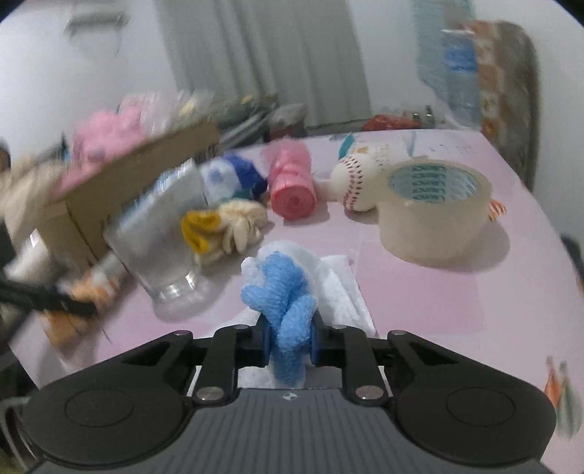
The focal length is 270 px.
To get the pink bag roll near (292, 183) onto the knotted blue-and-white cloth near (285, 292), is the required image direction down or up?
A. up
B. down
B
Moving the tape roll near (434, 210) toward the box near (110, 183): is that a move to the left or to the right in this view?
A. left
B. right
A
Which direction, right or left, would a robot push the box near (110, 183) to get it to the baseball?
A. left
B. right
B
